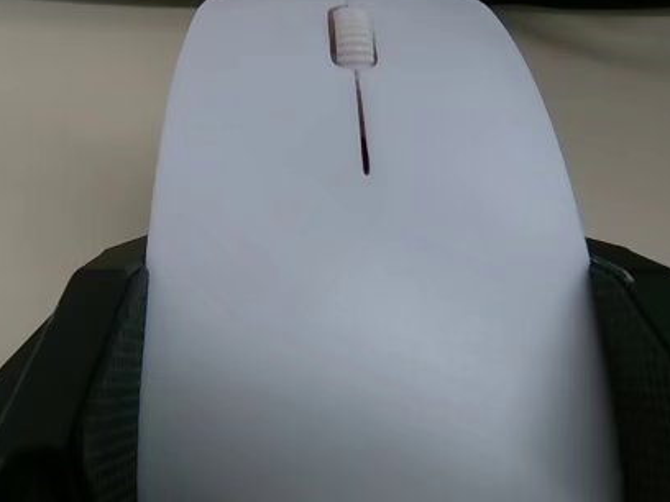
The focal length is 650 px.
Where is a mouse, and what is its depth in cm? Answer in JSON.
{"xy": [378, 401], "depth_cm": 6.9}
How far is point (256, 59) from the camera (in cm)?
9.8
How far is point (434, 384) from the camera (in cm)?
7.0
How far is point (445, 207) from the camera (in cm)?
8.1
